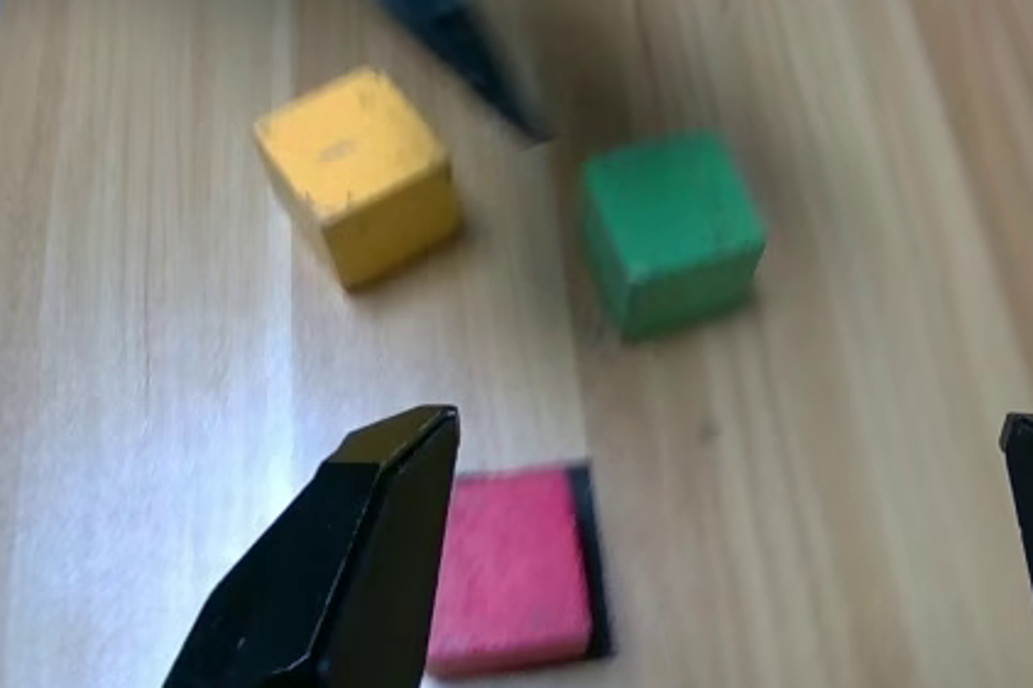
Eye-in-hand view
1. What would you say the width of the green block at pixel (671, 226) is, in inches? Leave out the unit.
2
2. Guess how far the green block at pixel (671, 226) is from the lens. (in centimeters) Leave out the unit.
27
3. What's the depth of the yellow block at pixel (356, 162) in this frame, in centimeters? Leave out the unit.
27
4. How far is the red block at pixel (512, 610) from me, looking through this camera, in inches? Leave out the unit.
9
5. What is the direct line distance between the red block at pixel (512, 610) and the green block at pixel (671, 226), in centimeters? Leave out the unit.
12
